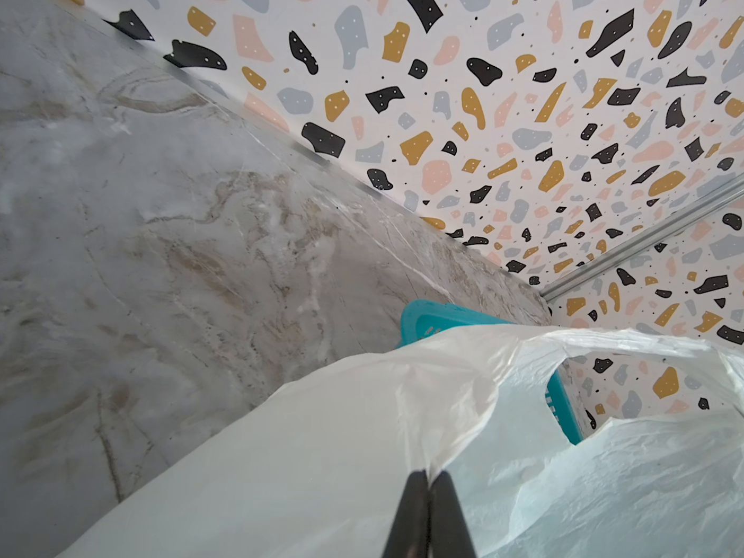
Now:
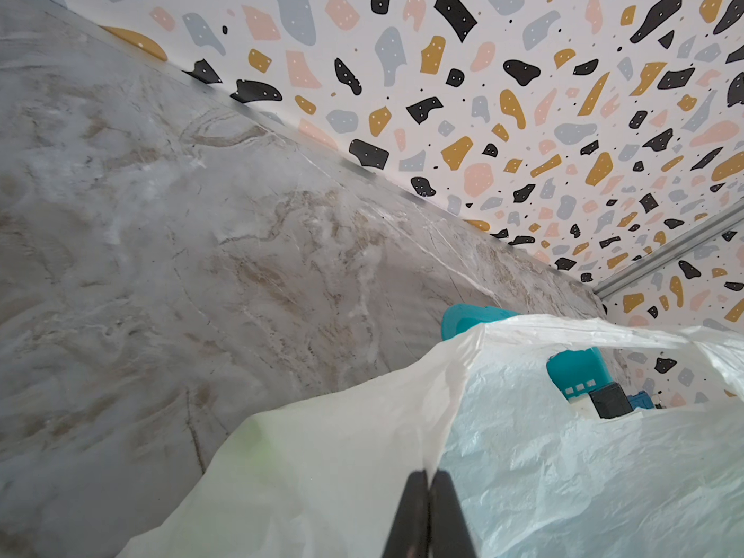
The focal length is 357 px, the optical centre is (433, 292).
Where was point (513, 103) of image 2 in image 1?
[474, 102]
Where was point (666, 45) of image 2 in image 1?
[617, 63]
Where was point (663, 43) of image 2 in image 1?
[614, 60]
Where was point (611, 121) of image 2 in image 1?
[565, 130]
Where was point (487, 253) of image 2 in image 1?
[443, 251]
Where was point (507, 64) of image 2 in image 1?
[470, 61]
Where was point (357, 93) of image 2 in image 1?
[313, 72]
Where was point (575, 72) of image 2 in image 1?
[535, 78]
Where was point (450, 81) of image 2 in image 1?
[412, 72]
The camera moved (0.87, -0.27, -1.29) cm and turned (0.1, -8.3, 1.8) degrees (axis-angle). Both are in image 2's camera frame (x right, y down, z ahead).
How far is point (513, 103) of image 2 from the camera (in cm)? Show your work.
Match in image 1: (474, 102)
Lens distortion: small, but non-square pixels can throw off triangulation
Estimated depth ≈ 48.1 cm
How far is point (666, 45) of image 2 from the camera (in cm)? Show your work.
Match in image 1: (617, 63)
Lens distortion: small, but non-square pixels can throw off triangulation
Estimated depth ≈ 44.5 cm
